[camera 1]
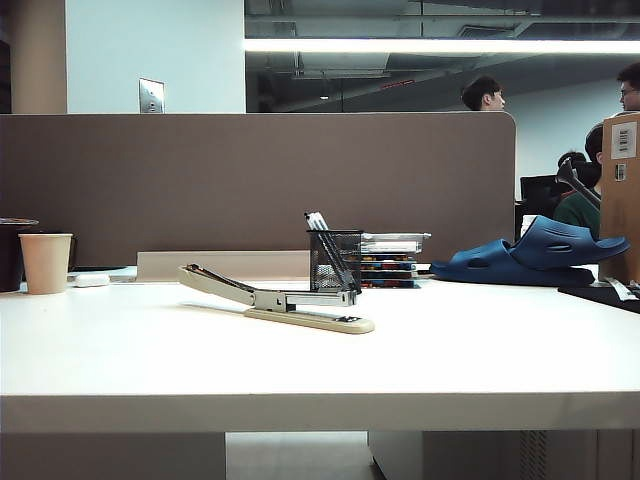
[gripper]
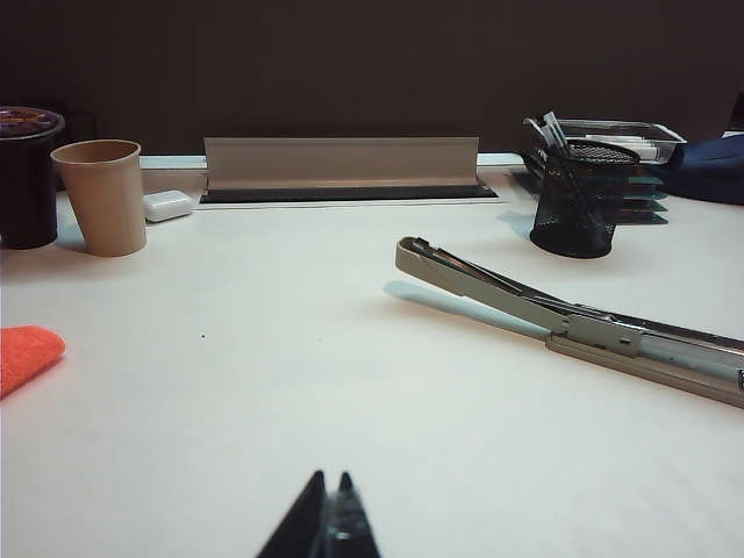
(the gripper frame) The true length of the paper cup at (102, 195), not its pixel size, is 0.112 m.
